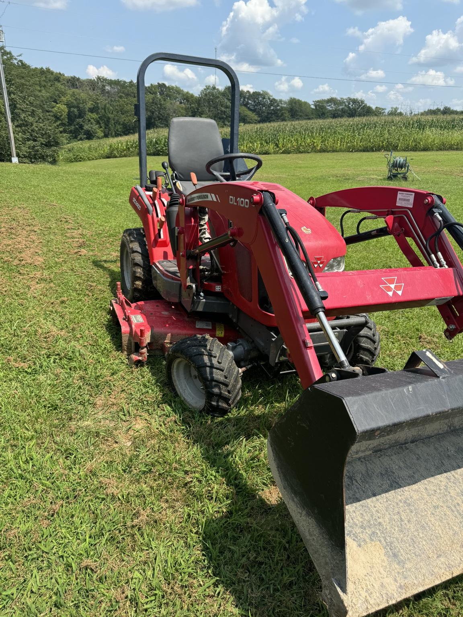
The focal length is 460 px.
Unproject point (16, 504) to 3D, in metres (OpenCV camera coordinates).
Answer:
(-1.06, 0.97, 2.25)

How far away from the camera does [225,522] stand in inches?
87.4

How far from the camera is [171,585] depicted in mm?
1919

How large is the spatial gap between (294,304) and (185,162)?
9.96 feet

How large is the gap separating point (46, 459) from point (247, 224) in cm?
171

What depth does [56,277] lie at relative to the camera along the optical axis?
552 cm

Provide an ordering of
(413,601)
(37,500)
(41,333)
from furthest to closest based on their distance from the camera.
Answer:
(41,333)
(37,500)
(413,601)

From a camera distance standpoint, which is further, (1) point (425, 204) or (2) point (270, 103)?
(2) point (270, 103)

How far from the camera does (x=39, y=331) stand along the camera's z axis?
4.06 m

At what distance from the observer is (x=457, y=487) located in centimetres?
204

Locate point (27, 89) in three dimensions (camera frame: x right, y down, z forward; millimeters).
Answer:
(-15799, -16984, 35438)

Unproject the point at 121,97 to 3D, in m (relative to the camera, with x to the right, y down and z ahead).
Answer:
(-14.41, -27.85, 60.09)

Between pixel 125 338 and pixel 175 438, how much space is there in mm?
1104

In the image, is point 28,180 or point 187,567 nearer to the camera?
point 187,567

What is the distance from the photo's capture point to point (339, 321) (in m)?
2.89

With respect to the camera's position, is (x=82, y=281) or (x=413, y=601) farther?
(x=82, y=281)

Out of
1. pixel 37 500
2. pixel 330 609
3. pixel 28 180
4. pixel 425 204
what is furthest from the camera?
pixel 28 180

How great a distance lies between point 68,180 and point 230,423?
1351 centimetres

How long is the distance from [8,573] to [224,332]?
2.02 metres

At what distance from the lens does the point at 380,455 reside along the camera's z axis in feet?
6.66

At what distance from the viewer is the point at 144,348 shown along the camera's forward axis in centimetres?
351

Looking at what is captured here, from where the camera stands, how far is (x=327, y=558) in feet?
5.51

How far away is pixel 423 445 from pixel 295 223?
1450 millimetres
